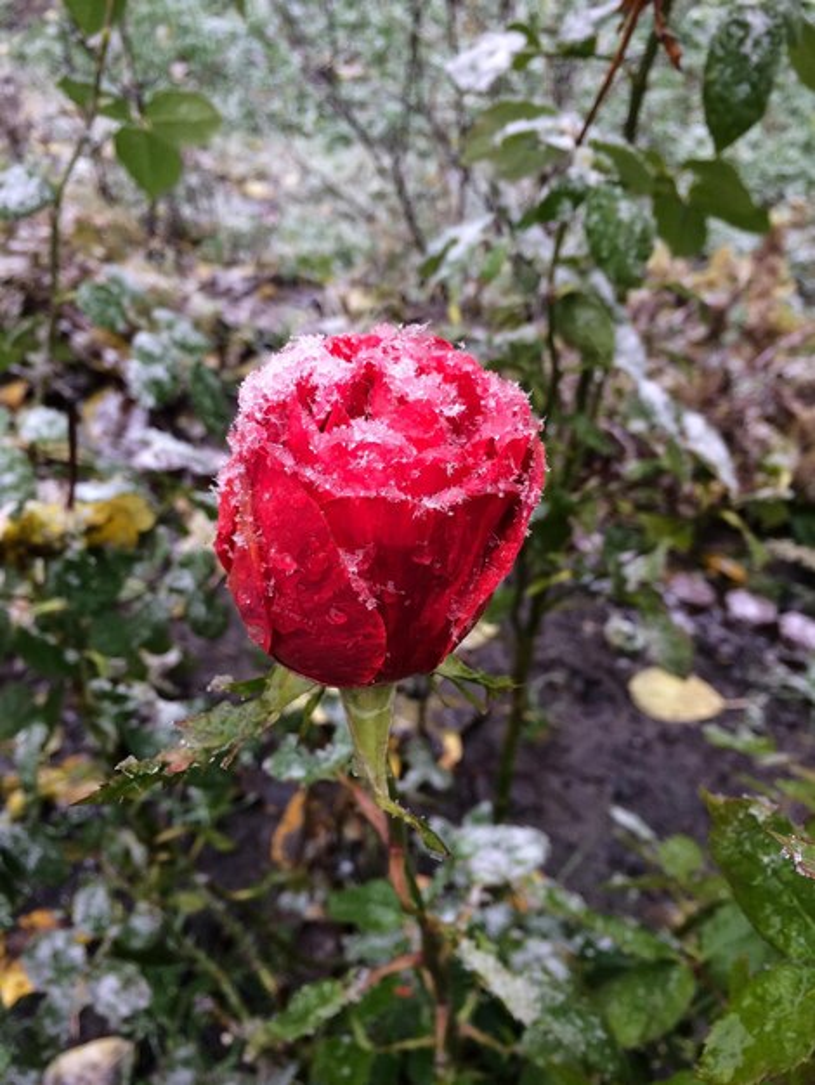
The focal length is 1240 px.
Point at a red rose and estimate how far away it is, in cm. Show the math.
Position in the image: (373, 503)
Endpoints: (311, 676), (432, 337)
Size in pixels = sqrt((432 - 311)^2 + (676 - 337)^2) = 360 px
Real size: about 6.0 cm
Depth = focal length * real size / size in pixels = 1240 * 6.0 / 360 = 20.7 cm
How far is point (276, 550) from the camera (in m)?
0.207
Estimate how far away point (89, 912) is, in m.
0.377
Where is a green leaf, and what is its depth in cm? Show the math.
Position in the image: (207, 739)
Endpoints: (89, 803), (307, 680)
Size in pixels = sqrt((307 - 89)^2 + (803 - 680)^2) = 250 px
Real size: about 4.3 cm
Depth = focal length * real size / size in pixels = 1240 * 4.3 / 250 = 21.3 cm
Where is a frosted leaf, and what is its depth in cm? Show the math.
Position in the image: (673, 411)
Endpoints: (616, 331), (737, 491)
Size in pixels = sqrt((737 - 616)^2 + (491 - 331)^2) = 201 px
Real size: about 6.2 cm
Depth = focal length * real size / size in pixels = 1240 * 6.2 / 201 = 38.2 cm
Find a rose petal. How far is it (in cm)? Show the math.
Position in the image: (311, 586)
Endpoints: (259, 456), (351, 685)
Size in pixels = sqrt((351 - 259)^2 + (685 - 456)^2) = 247 px
Real size: about 4.1 cm
Depth = focal length * real size / size in pixels = 1240 * 4.1 / 247 = 20.6 cm
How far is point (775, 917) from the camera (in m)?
0.224
